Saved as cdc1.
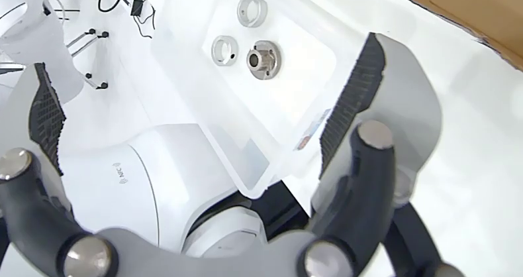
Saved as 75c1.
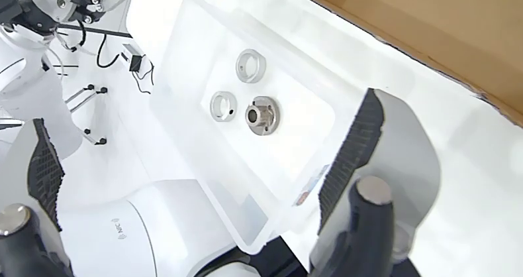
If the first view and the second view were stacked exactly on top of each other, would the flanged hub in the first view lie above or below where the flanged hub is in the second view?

above

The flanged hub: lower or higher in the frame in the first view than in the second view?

higher

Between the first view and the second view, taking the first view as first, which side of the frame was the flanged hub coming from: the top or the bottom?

the top

